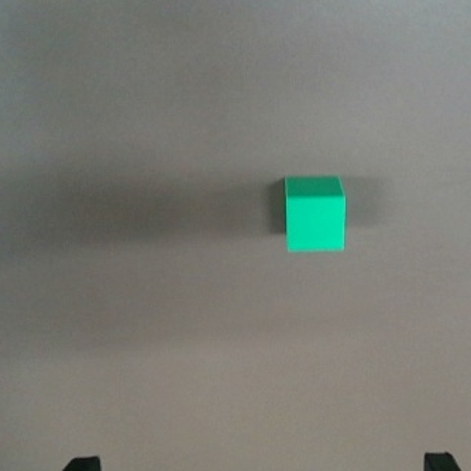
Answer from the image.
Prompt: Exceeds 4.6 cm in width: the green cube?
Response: no

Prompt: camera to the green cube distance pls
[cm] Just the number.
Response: 31.9

